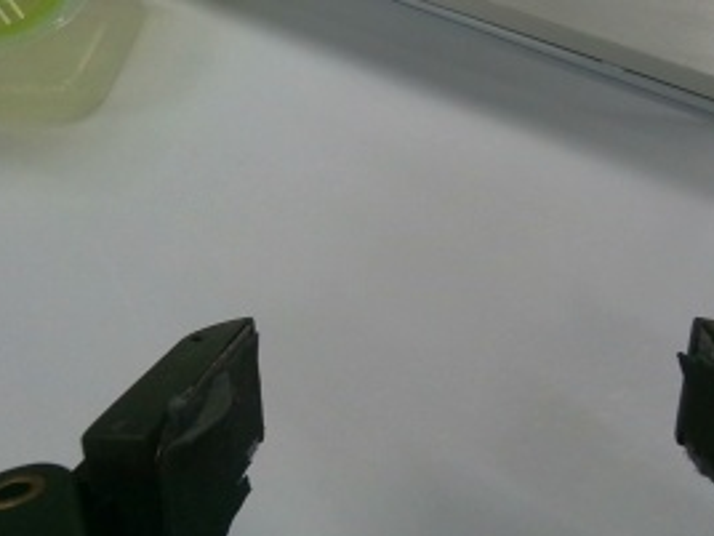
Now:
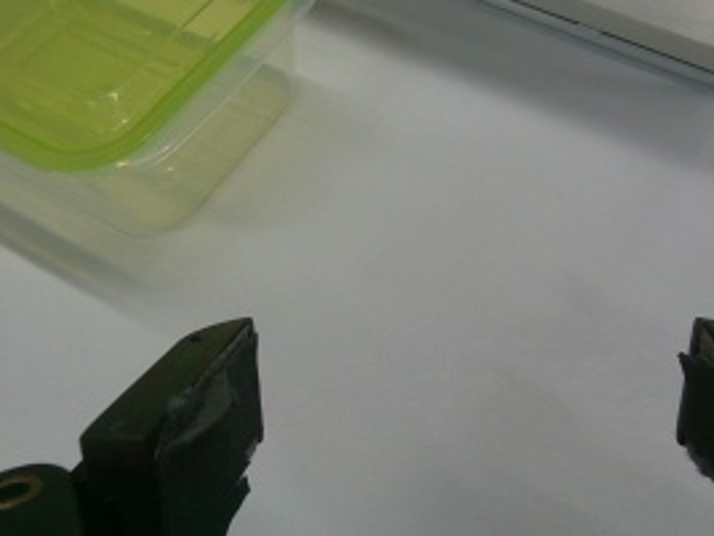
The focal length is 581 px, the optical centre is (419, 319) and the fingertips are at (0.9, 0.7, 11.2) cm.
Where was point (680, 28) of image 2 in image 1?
[701, 65]
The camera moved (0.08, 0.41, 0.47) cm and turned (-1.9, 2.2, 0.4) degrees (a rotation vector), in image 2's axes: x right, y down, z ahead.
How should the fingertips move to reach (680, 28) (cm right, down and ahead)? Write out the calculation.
Match in image 1: (701, 65)
Lens distortion: small
Corrected for the turn = (701, 65) rotated by (1.9, -2.2, -0.4) degrees = (676, 45)
Shift in y = 45 - 28 = 17 px
Pixels from centre = 45 - 319 = -274 px
Depth = (focal length · move down - pixels from centre · move ahead) / shift = (581 · 0.41 - (-274) · 0.47) / 17 = (238.21 - (-128.78)) / 17 = 366.99 / 17 = 21.6 cm
Right of the camera = (x - centre x) · depth / focal length = (680 - 419) · 21.6 / 581 = 9.7 cm
Down from the camera = (y - centre y) · depth / focal length = (28 - 319) · 21.6 / 581 = -10.8 cm
Offset = (right, down, depth) - fingertips = (9.7, -10.8, 21.6) - (0.9, 0.7, 11.2) = (8.8, -11.5, 10.4) cm
Between the fingers? no
